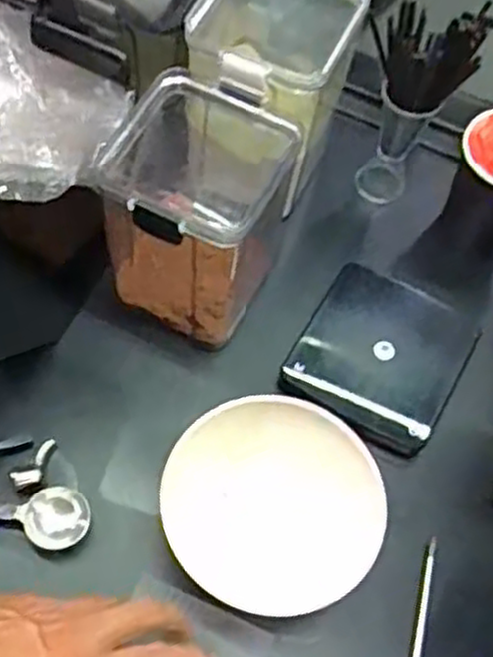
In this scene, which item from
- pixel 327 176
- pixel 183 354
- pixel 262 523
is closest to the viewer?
pixel 262 523

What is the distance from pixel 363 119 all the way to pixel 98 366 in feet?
1.137

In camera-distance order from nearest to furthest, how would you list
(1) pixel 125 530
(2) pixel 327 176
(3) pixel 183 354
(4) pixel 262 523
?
(4) pixel 262 523 → (1) pixel 125 530 → (3) pixel 183 354 → (2) pixel 327 176

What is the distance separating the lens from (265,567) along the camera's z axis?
1.560 ft

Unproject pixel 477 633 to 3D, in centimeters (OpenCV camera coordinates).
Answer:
(15.7, 20.8, 52.6)

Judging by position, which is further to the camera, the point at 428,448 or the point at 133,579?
the point at 428,448

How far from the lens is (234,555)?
0.480 metres

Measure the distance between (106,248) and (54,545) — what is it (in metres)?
0.223

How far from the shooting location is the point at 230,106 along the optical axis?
52.1 cm

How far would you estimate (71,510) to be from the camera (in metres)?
0.517

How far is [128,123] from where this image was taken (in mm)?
505

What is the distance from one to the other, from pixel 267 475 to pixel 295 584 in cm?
7.2

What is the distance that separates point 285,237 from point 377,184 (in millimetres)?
105

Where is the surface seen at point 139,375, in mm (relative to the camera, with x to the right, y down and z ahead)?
(-84, 37, 594)

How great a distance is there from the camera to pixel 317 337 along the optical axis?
59.9 cm

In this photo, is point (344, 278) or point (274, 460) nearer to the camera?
point (274, 460)

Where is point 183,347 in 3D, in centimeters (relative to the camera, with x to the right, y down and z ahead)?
(-5.0, 1.5, 60.6)

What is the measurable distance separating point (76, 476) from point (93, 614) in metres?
0.144

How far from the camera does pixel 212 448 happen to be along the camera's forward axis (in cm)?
50.7

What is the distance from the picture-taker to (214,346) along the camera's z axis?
60.2cm

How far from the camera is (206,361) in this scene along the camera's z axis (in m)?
0.604

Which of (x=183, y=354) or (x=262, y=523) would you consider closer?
(x=262, y=523)

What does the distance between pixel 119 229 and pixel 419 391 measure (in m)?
0.254
